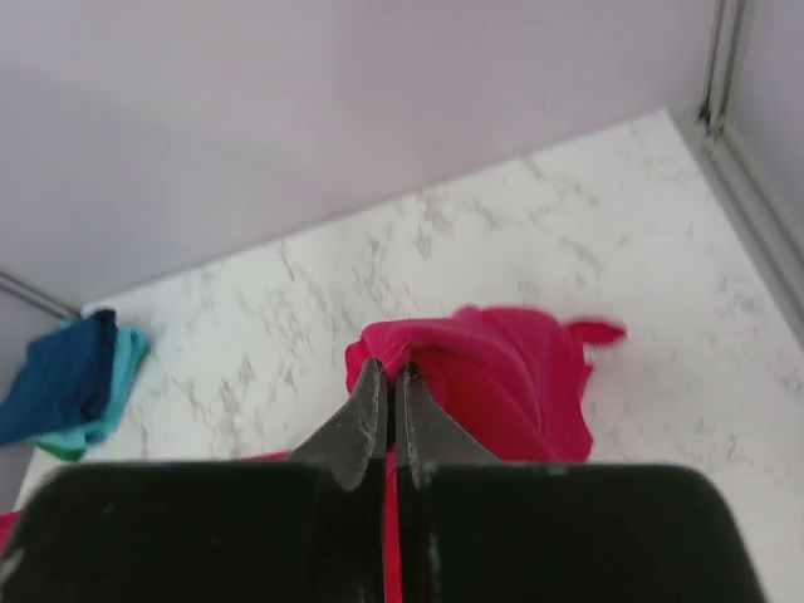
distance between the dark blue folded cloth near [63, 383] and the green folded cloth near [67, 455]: 0.120 meters
